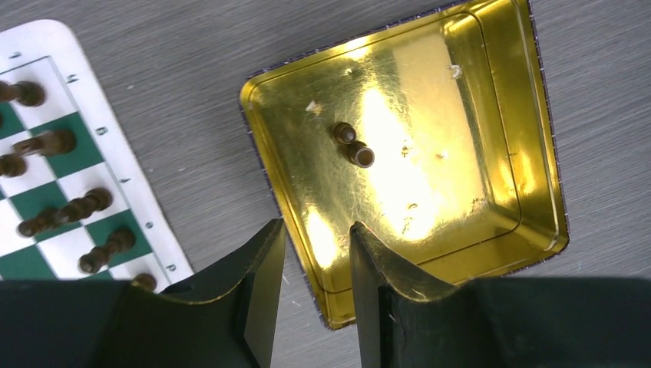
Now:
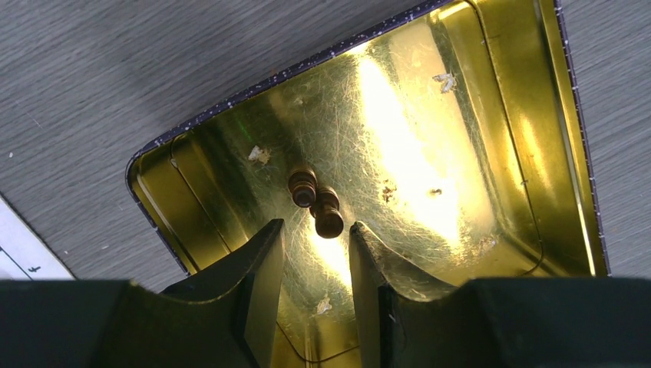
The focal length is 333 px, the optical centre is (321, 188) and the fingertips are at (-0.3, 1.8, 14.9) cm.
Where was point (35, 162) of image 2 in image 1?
[146, 94]
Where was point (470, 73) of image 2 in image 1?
[472, 66]
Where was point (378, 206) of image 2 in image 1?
[397, 160]
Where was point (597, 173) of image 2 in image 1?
[564, 158]
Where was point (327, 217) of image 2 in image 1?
[362, 153]
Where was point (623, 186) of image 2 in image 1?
[584, 171]
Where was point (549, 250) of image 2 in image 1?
[526, 214]
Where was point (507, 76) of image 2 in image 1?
[499, 72]
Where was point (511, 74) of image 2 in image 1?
[501, 68]
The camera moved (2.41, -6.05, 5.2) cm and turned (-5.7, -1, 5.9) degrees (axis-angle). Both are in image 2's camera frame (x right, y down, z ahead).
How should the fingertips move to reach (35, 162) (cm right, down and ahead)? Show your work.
In image 1: (146, 94)
Lens distortion: small
Corrected for the turn = (146, 94) rotated by (5.7, 1, -5.9) degrees = (137, 77)
Shift in x = 137 − 35 = 102 px
Pixels from centre = 137 − 321 = -184 px
Depth = (focal length × move right − pixels from centre × move ahead) ÷ shift = (333 × 2.41 − (-184) × 5.2) ÷ 102 = (802.53 − (-956.8)) ÷ 102 = 1759.33 ÷ 102 = 17.2 cm
Right of the camera ≈ -15.0 cm
Down from the camera ≈ -1.4 cm
Offset = (right, down, depth) − fingertips = (-15.0, -1.4, 17.2) − (-0.3, 1.8, 14.9) = (-14.7, -3.2, 2.3) cm
Between the fingers? no
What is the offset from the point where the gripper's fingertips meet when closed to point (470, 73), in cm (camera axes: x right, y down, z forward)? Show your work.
In image 1: (472, 66)
Lens distortion: small
Corrected for the turn = (472, 66) rotated by (5.7, 1, -5.9) degrees = (470, 9)
Shift in y = 9 − 73 = -64 px
Pixels from centre = 9 − 188 = -179 px
Depth = (focal length × move down − pixels from centre × move ahead) ÷ shift = (333 × (-6.05) − (-179) × 5.2) ÷ (-64) = (-2014.65 − (-930.8)) ÷ (-64) = -1083.85 ÷ (-64) = 16.9 cm
Right of the camera ≈ 7.7 cm
Down from the camera ≈ -5.9 cm
Offset = (right, down, depth) − fingertips = (7.7, -5.9, 16.9) − (-0.3, 1.8, 14.9) = (8.0, -7.7, 2.0) cm
Between the fingers? no
